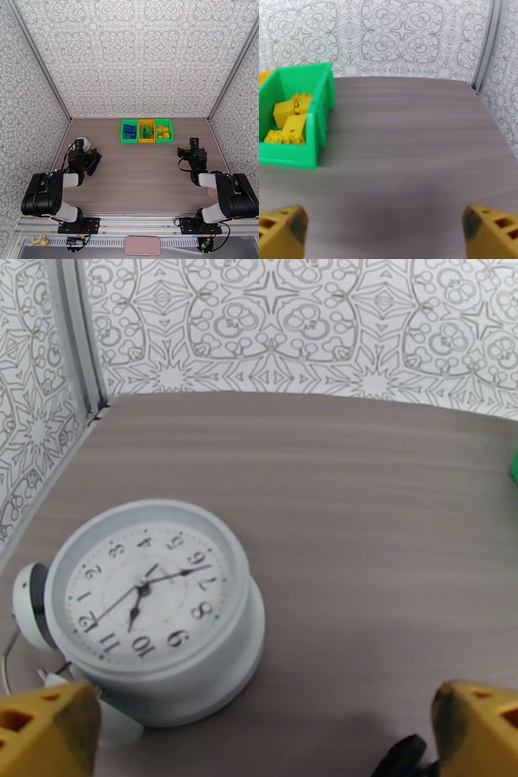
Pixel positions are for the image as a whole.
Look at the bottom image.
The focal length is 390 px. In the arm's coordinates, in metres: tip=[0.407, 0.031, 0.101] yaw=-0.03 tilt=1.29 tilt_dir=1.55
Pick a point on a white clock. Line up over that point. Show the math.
White clock: pixel (150, 612)
Spot straight below the gripper: (262, 768)
Error right in the picture: about -0.051 m
Error up in the picture: about 0.061 m
Picture right, in the arm's axes = (cos(yaw), sin(yaw)) = (cos(-0.03), sin(-0.03)) = (1.000, -0.030)
Picture up, in the arm's axes = (-sin(yaw), cos(yaw)) = (0.030, 1.000)
Move = error right * picture right + error up * picture up = -0.051 * (1.000, -0.030) + 0.061 * (0.030, 1.000) = (-0.049, 0.063) m
Goal = tip + move = (0.407, 0.031) + (-0.049, 0.063) = (0.358, 0.094) m
Distance to move = sqrt((-0.049)^2 + 0.063^2) = 0.080 m
Lined up to begin with (within 0.02 m)? 0.080 >= 0.02, so no
